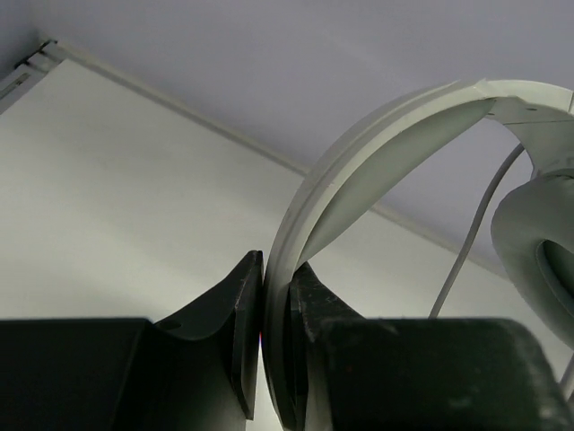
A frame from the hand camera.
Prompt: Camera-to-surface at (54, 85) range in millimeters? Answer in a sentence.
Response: The distance between the lens and the surface at (54, 85) is 461 mm.

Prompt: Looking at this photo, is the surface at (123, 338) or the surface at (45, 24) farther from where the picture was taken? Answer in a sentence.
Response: In this photo, of the surface at (123, 338) and the surface at (45, 24), the more distant one is the surface at (45, 24).

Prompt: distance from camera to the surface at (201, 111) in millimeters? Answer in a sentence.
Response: The z-distance from the camera to the surface at (201, 111) is 530 mm.

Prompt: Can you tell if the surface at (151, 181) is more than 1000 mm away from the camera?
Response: nope

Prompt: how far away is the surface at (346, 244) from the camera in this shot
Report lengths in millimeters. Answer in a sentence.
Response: The surface at (346, 244) sits 528 mm from the camera.

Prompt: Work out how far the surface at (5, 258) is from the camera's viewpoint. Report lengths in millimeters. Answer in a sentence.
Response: In camera coordinates, the surface at (5, 258) has a depth of 353 mm.

